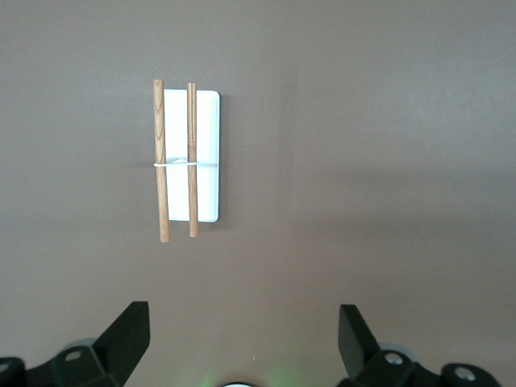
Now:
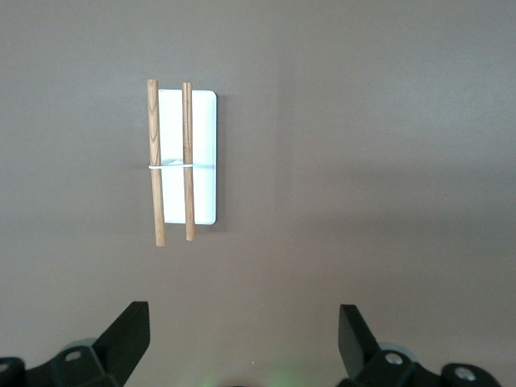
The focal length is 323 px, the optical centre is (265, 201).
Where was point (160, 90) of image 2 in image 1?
[166, 90]
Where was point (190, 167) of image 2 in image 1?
[194, 165]
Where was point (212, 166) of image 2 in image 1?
[215, 165]
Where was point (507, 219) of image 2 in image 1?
[504, 218]
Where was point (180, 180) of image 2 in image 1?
[184, 178]
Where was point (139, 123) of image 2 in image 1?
[144, 122]
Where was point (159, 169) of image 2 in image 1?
[164, 166]
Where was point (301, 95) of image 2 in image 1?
[302, 96]
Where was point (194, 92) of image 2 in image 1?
[198, 92]
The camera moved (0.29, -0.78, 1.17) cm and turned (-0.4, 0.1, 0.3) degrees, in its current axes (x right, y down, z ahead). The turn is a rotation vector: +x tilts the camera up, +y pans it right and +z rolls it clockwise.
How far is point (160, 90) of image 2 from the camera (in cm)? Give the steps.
Same point in image 1: (166, 90)
Lens distortion: small
Corrected for the turn = (166, 90) rotated by (0.4, -0.1, -0.3) degrees = (165, 88)
Disparity in x = 165 - 160 = 5 px, too small to triangulate
Estimated depth ≈ 55.9 cm
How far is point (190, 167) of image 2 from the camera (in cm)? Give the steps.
Same point in image 1: (194, 165)
Lens distortion: small
Corrected for the turn = (194, 165) rotated by (0.4, -0.1, -0.3) degrees = (193, 163)
Disparity in y = 163 - 167 = -4 px, too small to triangulate
Estimated depth ≈ 48.7 cm
